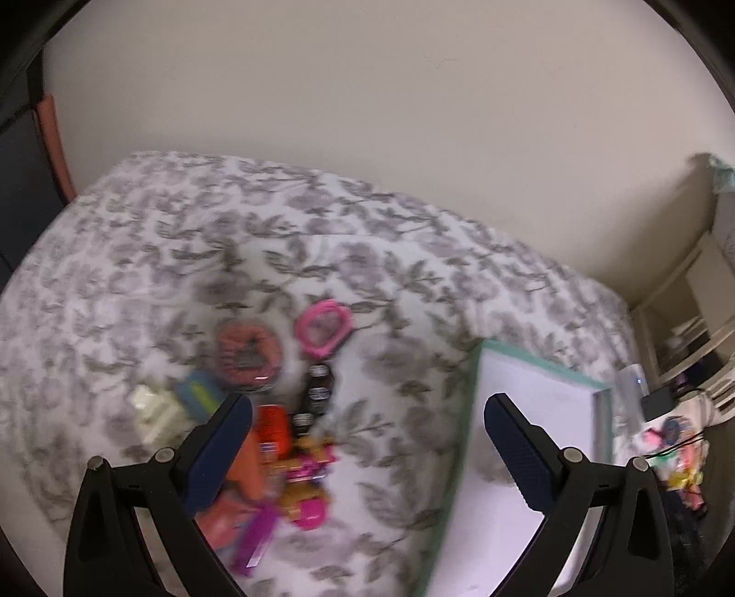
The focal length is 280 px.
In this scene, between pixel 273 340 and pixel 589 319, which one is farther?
pixel 589 319

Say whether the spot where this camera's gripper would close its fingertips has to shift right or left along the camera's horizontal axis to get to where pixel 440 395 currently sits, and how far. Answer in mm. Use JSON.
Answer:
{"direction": "right", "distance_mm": 75}

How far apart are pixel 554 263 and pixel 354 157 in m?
0.41

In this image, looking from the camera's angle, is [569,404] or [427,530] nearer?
[427,530]

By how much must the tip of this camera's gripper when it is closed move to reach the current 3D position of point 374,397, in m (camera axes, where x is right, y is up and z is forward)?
(0.008, -0.043, 0.132)

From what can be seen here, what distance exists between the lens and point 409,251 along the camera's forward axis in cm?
37.1

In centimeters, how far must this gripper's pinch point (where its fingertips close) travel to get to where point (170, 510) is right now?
10.0

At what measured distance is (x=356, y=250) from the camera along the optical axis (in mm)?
360

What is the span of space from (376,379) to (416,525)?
0.15m

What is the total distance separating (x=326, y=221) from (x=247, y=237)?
11.4 cm

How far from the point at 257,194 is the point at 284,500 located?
1.370 feet

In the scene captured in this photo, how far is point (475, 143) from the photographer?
35.8cm

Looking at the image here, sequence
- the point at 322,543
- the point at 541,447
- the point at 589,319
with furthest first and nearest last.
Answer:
the point at 589,319 → the point at 322,543 → the point at 541,447

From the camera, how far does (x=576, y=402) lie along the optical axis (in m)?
0.28

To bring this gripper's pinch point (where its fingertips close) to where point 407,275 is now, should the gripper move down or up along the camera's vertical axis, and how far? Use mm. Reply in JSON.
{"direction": "up", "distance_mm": 85}

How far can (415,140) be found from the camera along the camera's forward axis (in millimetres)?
384

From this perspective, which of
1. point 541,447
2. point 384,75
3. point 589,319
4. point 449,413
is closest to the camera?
point 541,447

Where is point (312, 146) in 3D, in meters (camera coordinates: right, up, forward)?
(-0.096, 0.302, 0.433)

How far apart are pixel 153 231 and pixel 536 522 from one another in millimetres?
635

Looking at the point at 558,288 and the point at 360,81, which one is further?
the point at 558,288

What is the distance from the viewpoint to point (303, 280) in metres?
0.32

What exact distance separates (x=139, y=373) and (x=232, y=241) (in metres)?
0.21

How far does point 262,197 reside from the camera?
39.6 cm

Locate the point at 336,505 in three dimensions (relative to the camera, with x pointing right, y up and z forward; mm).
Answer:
(-25, -163, 202)

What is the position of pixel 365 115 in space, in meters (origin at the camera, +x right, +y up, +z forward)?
(-0.001, 0.322, 0.370)

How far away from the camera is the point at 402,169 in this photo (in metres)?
0.43

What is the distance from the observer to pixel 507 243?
0.43m
